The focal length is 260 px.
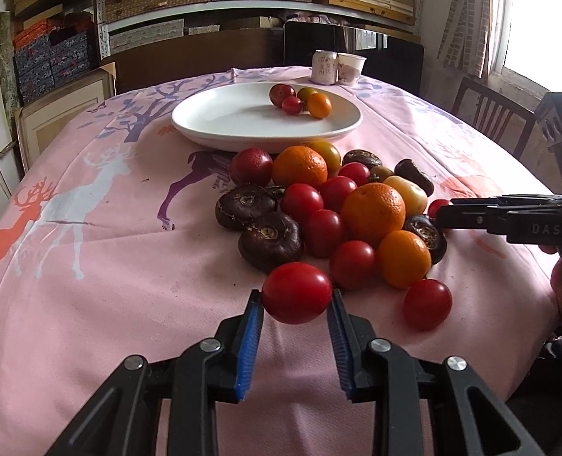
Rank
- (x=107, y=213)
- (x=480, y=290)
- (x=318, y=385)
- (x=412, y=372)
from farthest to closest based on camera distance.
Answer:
(x=107, y=213) > (x=480, y=290) > (x=318, y=385) > (x=412, y=372)

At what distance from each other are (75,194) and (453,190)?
43.3cm

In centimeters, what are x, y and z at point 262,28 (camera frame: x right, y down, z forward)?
(-11.2, -103.4, 102.6)

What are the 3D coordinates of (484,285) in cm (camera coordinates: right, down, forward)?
(15.1, 4.2, 14.2)

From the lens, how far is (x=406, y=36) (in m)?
1.169

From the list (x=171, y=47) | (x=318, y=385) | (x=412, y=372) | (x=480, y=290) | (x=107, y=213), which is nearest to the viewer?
(x=412, y=372)

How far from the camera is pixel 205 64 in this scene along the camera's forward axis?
105.2 cm

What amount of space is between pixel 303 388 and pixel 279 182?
0.492 ft

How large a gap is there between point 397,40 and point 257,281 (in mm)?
1682

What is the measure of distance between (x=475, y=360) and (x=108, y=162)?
413mm

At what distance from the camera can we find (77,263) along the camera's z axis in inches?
6.18

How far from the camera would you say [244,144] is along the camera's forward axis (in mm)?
238

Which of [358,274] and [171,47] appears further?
[171,47]

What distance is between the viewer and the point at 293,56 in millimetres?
1088

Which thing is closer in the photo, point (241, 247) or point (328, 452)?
point (328, 452)

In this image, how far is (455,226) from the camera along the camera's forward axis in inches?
6.51

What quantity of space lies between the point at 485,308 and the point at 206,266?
0.640 ft

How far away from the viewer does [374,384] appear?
60 millimetres

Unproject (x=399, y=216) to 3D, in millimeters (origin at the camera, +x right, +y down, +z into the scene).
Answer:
(80, -8, 159)

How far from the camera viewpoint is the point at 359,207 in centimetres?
16.4

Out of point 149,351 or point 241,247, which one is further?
point 241,247

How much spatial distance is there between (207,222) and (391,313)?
148mm

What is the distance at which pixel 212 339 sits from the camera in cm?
7.8
